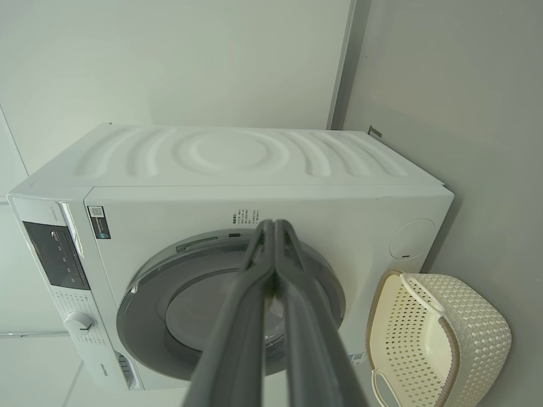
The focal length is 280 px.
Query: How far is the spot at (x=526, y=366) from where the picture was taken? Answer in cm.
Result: 39.4cm
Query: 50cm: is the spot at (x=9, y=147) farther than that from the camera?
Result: yes
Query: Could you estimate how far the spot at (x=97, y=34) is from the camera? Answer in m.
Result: 0.784m
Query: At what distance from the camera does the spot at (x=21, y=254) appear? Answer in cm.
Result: 111.5cm
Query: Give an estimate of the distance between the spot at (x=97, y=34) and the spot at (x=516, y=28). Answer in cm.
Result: 97.0cm
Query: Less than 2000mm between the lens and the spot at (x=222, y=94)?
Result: yes
